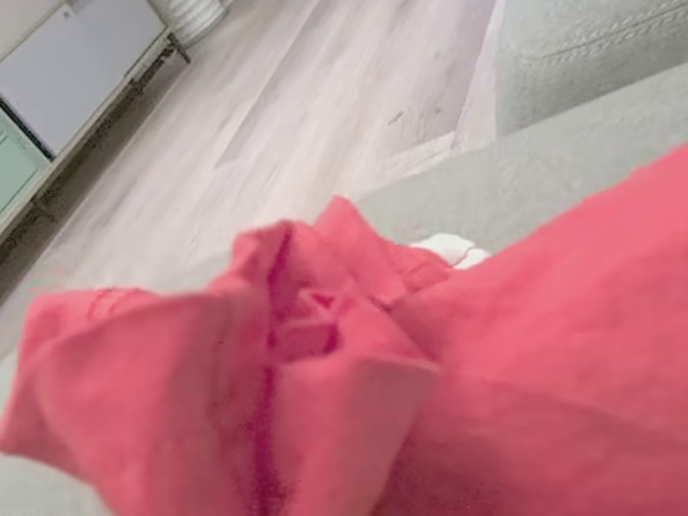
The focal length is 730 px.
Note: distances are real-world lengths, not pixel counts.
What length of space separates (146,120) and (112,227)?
0.88 metres

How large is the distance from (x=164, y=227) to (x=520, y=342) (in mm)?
1693

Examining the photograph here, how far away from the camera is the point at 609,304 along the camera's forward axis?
0.11 m

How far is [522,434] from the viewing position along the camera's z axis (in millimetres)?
103

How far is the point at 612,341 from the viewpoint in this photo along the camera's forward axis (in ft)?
0.35

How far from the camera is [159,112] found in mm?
2710

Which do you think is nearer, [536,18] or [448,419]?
[448,419]

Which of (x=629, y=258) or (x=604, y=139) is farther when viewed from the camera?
(x=604, y=139)

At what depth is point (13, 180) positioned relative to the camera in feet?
7.25

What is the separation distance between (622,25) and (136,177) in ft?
6.38

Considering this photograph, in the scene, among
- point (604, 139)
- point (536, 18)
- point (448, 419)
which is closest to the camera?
point (448, 419)

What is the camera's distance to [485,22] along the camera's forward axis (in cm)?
151.9

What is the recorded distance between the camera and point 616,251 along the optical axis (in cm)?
11.4

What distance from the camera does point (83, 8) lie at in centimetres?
262.3

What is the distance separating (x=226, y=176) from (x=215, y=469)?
1.71m

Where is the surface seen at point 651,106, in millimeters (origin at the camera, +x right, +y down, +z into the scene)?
(113, -54, 293)

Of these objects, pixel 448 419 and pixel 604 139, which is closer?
pixel 448 419

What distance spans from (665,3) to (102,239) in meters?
1.74

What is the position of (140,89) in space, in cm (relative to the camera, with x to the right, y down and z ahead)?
(-89.8, -74.0, 325.2)

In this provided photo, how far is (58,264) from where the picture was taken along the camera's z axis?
2.03 meters

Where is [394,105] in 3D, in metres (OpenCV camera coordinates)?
(0.092, -0.289, 1.479)

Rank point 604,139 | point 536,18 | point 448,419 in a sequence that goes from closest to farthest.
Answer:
point 448,419
point 604,139
point 536,18
